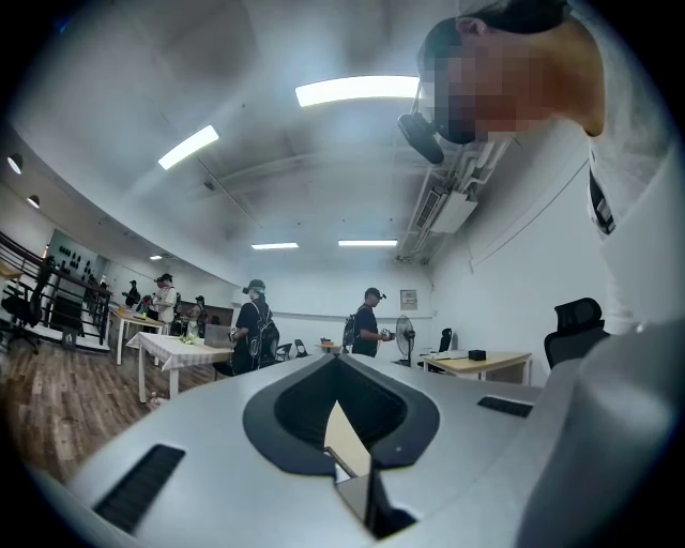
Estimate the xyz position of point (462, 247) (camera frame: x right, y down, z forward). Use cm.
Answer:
(246.7, -50.5, 271.9)

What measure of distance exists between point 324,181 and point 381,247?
272.2 centimetres

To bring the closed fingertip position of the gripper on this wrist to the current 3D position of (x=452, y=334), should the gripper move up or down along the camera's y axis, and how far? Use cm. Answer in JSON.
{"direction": "down", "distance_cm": 128.7}

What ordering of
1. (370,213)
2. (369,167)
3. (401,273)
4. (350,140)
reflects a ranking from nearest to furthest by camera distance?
(350,140)
(369,167)
(370,213)
(401,273)

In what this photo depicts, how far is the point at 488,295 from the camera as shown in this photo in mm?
2008

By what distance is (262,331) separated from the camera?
1436mm

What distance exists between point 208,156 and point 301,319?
4471 millimetres

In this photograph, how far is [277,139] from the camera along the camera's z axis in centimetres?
193.2

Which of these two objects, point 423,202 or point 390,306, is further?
point 390,306

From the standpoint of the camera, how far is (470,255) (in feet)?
8.18

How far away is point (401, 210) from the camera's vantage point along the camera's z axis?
311.4cm

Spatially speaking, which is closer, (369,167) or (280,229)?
(369,167)

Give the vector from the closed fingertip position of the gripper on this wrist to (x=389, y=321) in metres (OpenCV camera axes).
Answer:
(1.348, 1.270, 4.042)

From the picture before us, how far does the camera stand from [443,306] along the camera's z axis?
343.7 centimetres

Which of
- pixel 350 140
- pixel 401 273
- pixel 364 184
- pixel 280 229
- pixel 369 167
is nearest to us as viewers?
pixel 350 140

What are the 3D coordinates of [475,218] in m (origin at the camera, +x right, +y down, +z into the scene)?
(2.428, -0.966, 2.267)

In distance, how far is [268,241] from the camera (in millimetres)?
4438

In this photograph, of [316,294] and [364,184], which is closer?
[364,184]

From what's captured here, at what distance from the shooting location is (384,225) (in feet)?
11.81

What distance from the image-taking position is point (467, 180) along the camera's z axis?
1.61 meters

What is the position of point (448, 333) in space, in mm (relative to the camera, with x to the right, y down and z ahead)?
(2216, 1221, 2759)

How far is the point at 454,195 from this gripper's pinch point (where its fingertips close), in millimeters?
2679

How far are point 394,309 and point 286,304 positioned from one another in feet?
10.32

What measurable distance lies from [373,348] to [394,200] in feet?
8.74

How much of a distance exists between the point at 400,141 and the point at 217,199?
3764 mm

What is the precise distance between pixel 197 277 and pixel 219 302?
1.81 meters

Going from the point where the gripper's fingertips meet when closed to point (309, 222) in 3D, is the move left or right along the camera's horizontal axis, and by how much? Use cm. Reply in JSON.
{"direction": "left", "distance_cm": 70.1}
